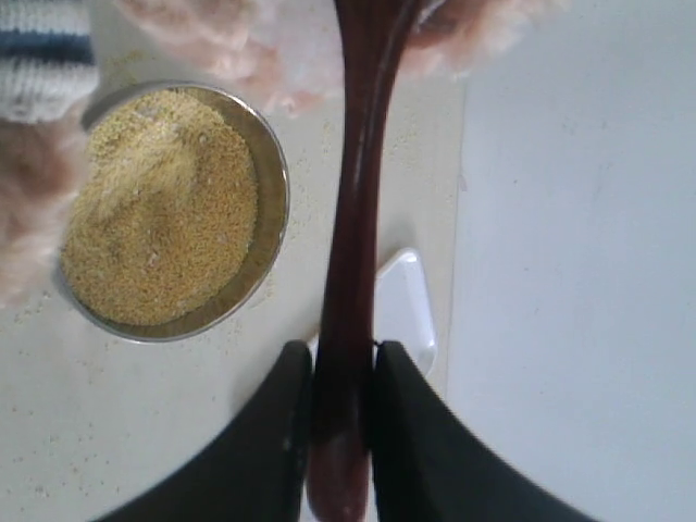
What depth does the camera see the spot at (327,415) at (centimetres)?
10.3 cm

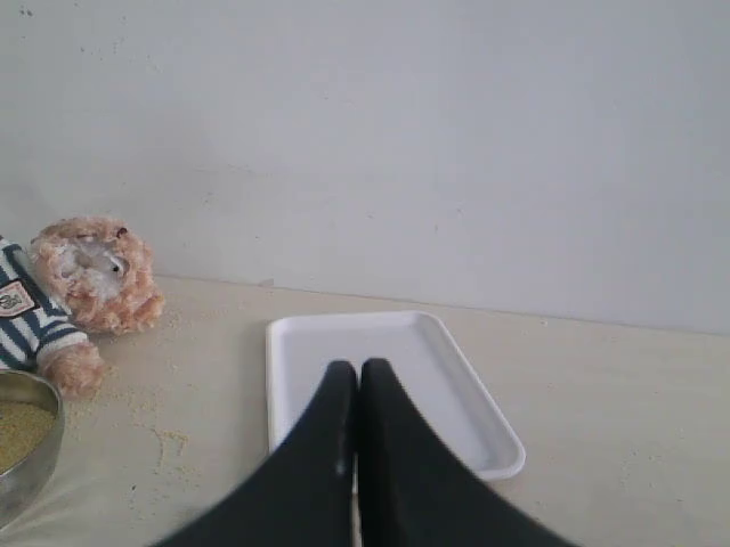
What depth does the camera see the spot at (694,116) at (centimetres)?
57.4 cm

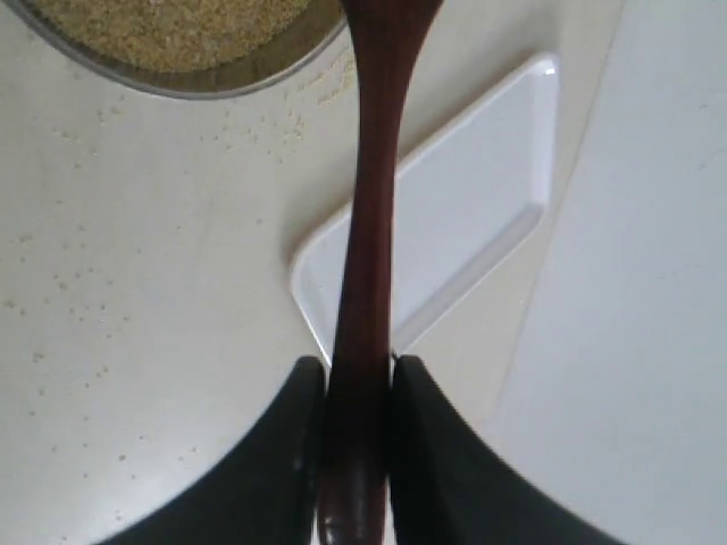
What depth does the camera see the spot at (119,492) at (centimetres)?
34.9 cm

